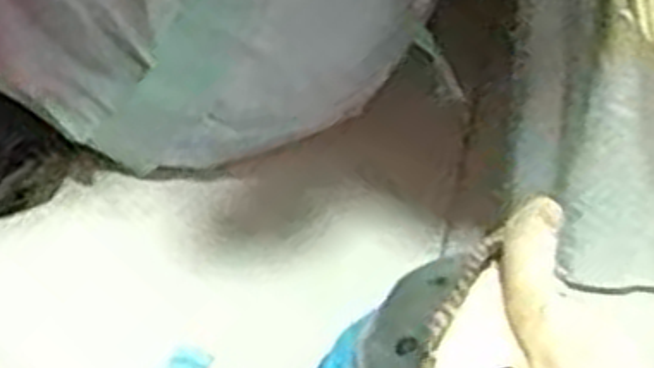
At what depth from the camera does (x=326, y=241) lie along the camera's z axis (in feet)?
2.80

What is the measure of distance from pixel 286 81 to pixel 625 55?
0.21m

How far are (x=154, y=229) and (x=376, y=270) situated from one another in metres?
0.15

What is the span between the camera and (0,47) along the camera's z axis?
0.82m

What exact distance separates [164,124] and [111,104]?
0.04 meters

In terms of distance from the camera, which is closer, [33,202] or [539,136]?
[539,136]

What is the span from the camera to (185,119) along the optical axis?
2.665 ft

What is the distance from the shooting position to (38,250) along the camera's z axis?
2.784 feet

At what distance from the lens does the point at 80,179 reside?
34.36 inches

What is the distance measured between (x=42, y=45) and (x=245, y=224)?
177 millimetres

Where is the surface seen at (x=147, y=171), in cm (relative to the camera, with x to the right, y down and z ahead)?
(-12.0, -0.9, 87.0)

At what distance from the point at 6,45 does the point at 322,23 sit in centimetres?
20.9

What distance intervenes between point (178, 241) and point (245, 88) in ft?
0.43

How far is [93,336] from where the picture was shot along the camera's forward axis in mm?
828

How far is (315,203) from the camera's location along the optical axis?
2.870 feet

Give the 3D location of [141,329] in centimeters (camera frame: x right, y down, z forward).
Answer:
(-11.7, 9.2, 83.2)

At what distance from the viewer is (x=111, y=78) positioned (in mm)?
797

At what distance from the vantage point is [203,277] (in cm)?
85.0

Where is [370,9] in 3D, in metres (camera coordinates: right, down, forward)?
(0.026, -0.103, 0.757)
